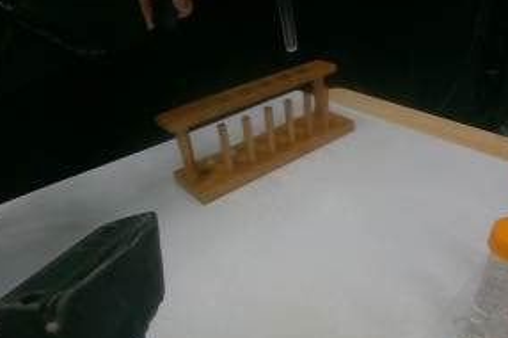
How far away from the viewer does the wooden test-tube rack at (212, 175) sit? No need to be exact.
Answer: 44 centimeters
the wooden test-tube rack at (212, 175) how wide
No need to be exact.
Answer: 10 centimeters
